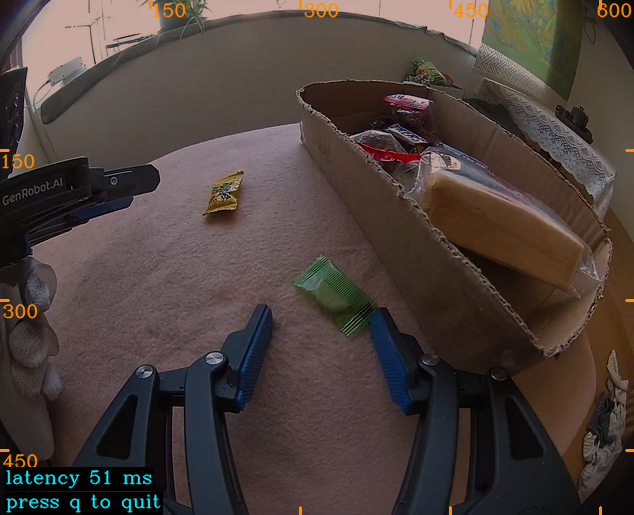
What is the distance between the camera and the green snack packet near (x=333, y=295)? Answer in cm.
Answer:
12.9
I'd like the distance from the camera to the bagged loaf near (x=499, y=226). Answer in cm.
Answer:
8.9
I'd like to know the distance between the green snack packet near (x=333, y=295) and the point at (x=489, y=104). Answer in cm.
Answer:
108.5
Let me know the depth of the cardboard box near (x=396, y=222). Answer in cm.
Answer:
10.1
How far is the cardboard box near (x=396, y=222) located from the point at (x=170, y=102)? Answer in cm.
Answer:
65.4
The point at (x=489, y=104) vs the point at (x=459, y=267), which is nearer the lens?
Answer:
point at (x=459, y=267)
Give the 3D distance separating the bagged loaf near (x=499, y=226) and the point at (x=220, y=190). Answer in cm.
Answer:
18.8
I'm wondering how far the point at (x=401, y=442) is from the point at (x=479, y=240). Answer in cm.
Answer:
10.1
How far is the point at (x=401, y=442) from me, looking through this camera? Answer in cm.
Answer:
8.0
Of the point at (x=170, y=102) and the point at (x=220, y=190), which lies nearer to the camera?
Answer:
point at (x=220, y=190)
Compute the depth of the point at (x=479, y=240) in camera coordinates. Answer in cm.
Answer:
9.7
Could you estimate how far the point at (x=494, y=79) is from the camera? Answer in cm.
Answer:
64.8
